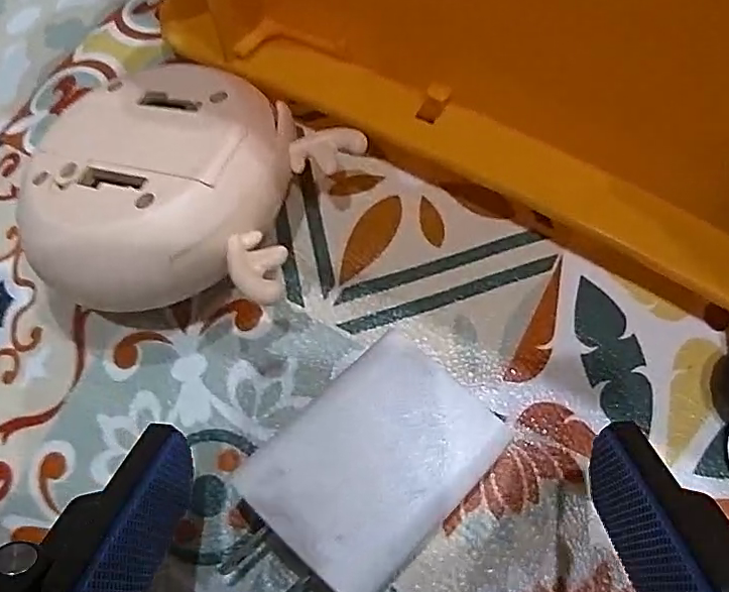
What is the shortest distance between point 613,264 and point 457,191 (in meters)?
0.046

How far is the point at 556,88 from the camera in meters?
0.131

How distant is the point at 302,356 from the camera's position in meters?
0.149

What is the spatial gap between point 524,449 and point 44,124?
0.178 meters

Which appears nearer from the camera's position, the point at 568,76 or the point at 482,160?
the point at 568,76

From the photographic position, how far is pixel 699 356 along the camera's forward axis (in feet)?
0.464

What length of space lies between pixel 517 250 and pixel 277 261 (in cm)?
6.4

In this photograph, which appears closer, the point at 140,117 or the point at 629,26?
the point at 629,26

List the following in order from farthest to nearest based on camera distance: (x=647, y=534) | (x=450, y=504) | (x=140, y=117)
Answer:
(x=140, y=117)
(x=450, y=504)
(x=647, y=534)

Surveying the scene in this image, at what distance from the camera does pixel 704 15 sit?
3.47 inches

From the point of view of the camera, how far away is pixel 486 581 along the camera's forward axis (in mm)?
124

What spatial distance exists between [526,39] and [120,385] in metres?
0.126

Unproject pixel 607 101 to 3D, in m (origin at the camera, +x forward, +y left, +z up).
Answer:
(0.125, -0.053, 0.043)

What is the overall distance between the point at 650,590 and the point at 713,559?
16 mm

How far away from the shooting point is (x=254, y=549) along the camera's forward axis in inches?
5.13

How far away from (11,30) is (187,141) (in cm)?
15.5

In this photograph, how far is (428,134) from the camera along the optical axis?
0.154 meters

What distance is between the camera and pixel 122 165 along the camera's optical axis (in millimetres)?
131

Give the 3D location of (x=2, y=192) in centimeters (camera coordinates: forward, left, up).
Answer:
(17.6, 11.8, 3.2)

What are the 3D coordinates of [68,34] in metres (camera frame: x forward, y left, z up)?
(0.207, 0.116, 0.100)

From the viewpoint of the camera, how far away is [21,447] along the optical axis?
0.142 m

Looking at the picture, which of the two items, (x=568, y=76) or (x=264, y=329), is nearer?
(x=568, y=76)

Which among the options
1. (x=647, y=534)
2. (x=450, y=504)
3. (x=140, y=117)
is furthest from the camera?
(x=140, y=117)
